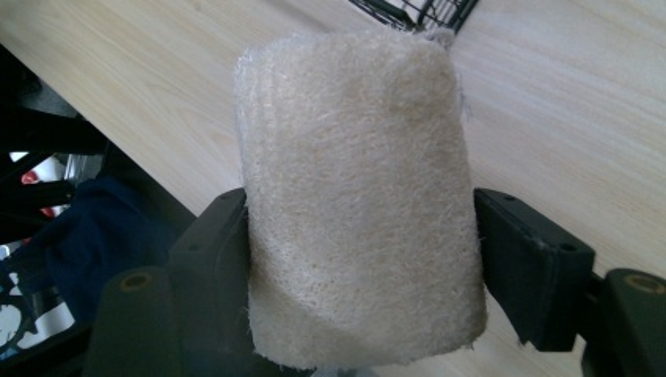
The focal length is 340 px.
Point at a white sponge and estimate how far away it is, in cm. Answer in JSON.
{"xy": [366, 285], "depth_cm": 7.7}
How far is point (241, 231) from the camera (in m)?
0.08
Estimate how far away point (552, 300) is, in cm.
6.7
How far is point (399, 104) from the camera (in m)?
0.07
